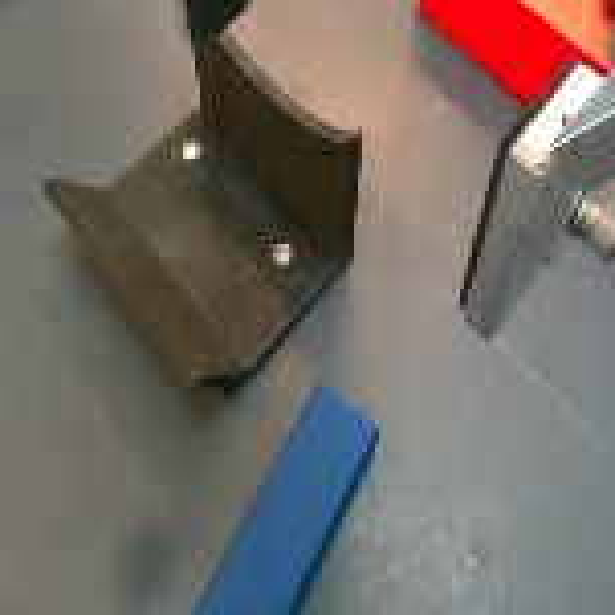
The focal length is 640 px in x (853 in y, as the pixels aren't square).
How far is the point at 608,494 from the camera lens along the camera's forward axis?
0.962 ft

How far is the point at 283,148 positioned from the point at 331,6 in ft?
0.451

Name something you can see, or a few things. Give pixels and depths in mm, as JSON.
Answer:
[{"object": "fixture", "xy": [213, 238], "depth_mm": 340}]

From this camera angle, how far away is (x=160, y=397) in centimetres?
31.2

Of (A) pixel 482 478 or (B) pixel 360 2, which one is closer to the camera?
(A) pixel 482 478

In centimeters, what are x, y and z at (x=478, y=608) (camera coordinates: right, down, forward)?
(7.3, 9.6, 27.4)

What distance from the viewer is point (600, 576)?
0.916 feet

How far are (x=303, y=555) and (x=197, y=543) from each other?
0.170ft

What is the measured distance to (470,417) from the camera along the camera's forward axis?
1.011ft

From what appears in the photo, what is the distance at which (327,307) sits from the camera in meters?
0.332

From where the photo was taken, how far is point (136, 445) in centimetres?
30.3

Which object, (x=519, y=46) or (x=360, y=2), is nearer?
(x=519, y=46)

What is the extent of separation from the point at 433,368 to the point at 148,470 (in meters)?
0.142

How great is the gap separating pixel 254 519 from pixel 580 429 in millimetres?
159

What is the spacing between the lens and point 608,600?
0.903ft

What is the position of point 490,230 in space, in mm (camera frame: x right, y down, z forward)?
(35, -11, 119)

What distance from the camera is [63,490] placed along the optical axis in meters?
0.294

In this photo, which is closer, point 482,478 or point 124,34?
point 482,478
